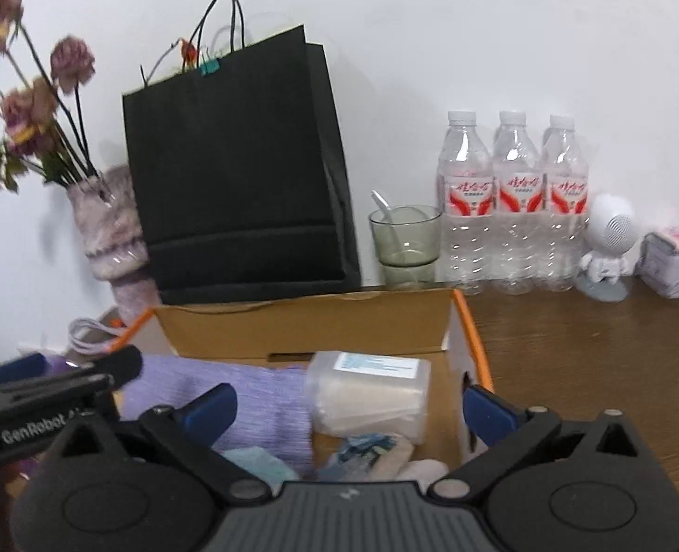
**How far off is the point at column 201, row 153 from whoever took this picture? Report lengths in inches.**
around 13.3 inches

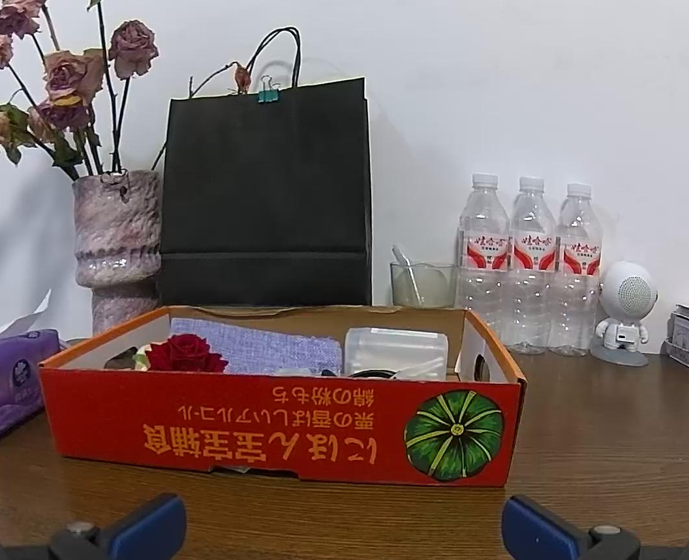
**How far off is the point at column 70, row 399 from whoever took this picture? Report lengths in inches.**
around 11.3 inches

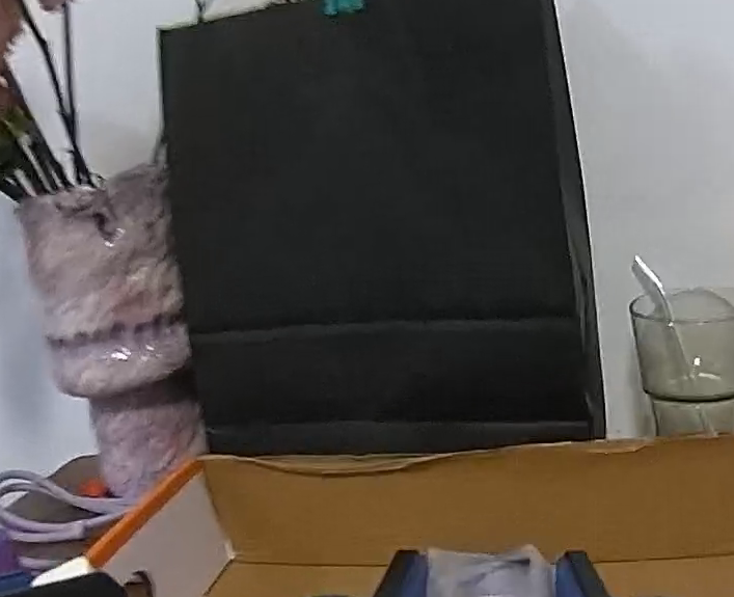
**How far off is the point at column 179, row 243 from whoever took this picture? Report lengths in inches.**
around 18.9 inches

